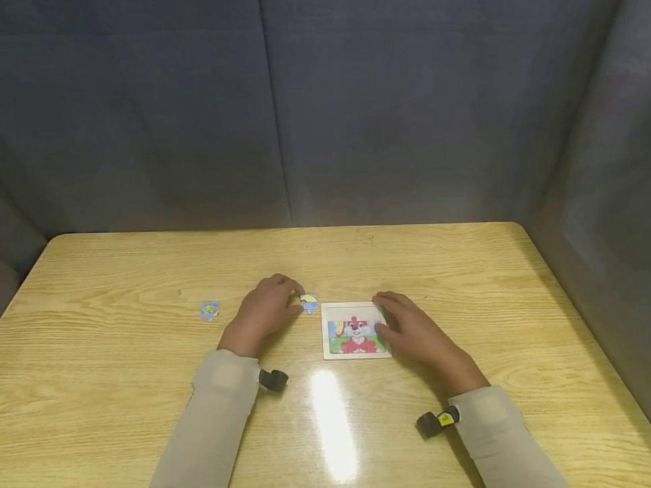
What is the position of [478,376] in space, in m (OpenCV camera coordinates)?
(0.208, 0.199, 0.465)

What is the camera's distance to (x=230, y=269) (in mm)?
643

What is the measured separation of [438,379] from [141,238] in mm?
615

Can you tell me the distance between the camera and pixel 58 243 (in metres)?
0.670

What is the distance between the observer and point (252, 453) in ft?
1.456

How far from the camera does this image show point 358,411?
18.84 inches

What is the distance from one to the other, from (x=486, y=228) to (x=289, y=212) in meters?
0.426

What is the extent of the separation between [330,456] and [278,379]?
0.125m

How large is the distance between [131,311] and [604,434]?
741mm

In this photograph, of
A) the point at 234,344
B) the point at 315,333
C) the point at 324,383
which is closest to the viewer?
the point at 234,344

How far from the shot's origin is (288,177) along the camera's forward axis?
626mm

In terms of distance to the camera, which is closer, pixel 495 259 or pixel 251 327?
pixel 251 327

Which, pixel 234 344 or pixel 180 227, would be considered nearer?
pixel 234 344

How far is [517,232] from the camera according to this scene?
28.86 inches

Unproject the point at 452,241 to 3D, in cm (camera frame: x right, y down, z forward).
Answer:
(26.5, -0.5, 71.4)

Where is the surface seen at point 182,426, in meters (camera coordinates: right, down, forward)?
(-0.168, 0.237, 0.399)

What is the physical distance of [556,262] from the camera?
62.0 cm

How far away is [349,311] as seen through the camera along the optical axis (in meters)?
0.587

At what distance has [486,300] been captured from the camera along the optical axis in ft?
2.004

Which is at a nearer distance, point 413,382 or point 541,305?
point 413,382

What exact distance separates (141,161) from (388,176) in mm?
430

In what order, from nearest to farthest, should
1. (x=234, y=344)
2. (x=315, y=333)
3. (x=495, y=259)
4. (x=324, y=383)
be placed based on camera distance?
(x=234, y=344)
(x=324, y=383)
(x=315, y=333)
(x=495, y=259)

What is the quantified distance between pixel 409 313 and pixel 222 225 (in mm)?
414
